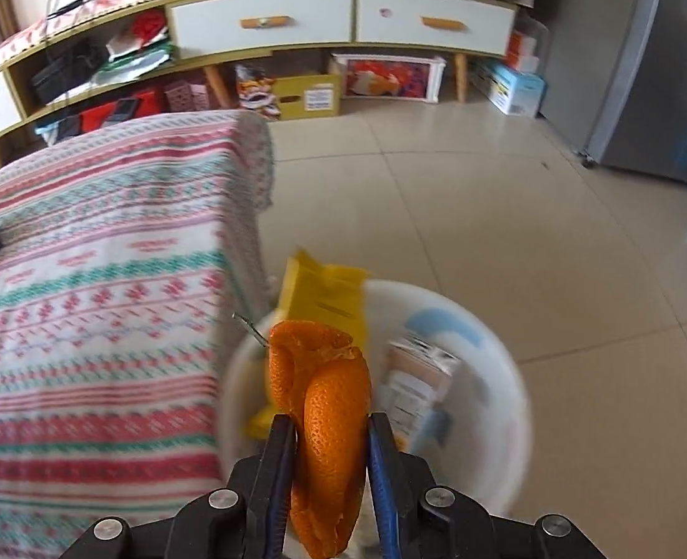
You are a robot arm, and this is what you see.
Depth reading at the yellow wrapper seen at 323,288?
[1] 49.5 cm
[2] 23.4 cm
2
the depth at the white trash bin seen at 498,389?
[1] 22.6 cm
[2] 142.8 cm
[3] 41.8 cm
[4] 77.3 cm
1
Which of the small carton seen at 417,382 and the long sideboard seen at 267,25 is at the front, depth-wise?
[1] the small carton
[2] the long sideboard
1
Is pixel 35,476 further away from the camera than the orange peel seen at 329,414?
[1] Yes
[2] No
1
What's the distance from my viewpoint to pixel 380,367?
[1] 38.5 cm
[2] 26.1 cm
2
